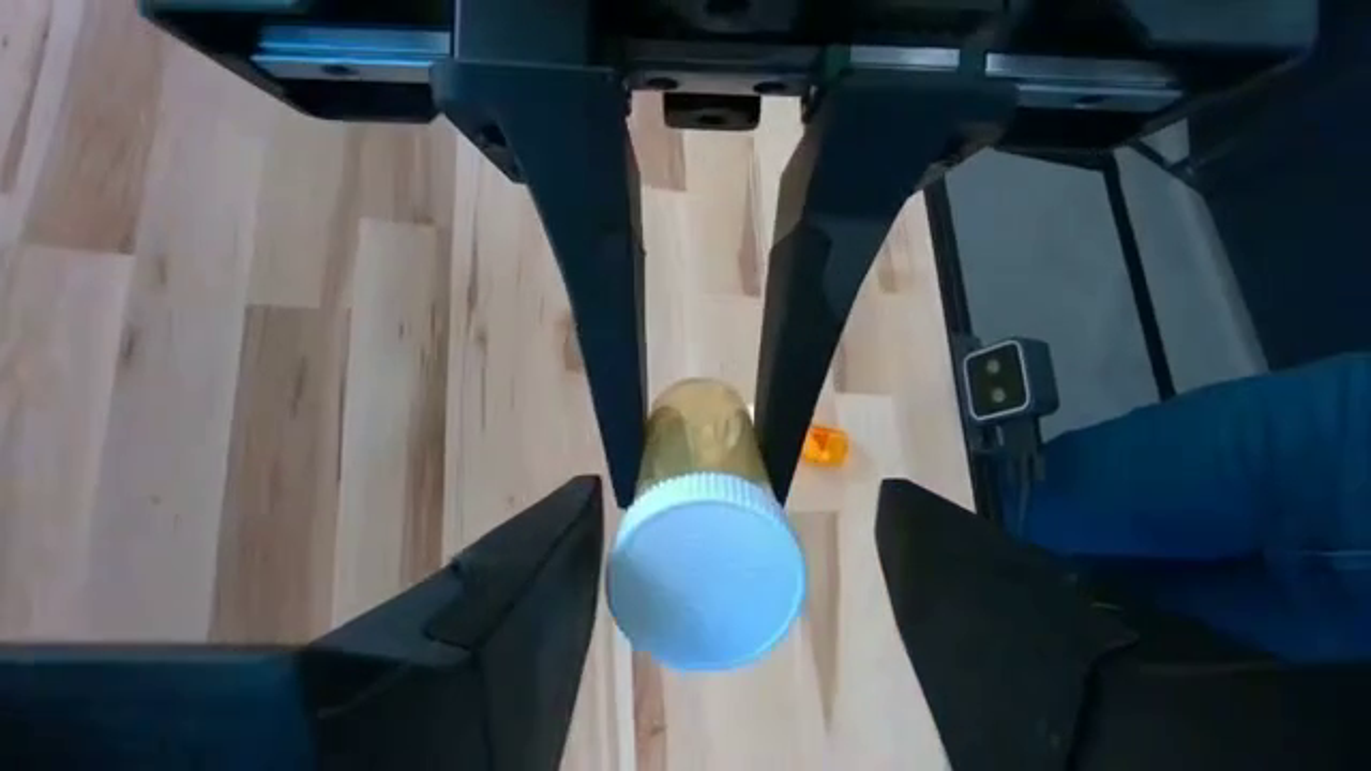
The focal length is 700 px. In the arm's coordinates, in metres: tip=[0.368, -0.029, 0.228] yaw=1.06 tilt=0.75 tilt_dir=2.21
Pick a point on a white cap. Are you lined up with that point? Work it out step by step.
White cap: at (707, 557)
Going straight down, the gripper lands at: (529, 586)
Gap right in the image ~ -0.013 m (as if seen from straight overhead; perspective puts the point's pixel right of the landing spot)
Gap up in the image ~ -0.009 m (as if seen from straight overhead; perspective puts the point's pixel above the landing spot)
Image right, in the arm's axes = (cos(yaw), sin(yaw)) = (cos(1.06), sin(1.06)) = (0.489, 0.872)
Image up, in the arm's axes = (-sin(yaw), cos(yaw)) = (-0.872, 0.489)
Move = gap right * image right + gap up * image up = -0.013 * (0.489, 0.872) + (-0.009) * (-0.872, 0.489) = (0.001, -0.016) m
New position = tip + move = (0.368, -0.029) + (0.001, -0.016) = (0.369, -0.045) m
Distance to move = sqrt(0.001**2 + (-0.016)**2) = 0.016 m
Lined up (within 0.02 m)? 0.016 < 0.02, so yes
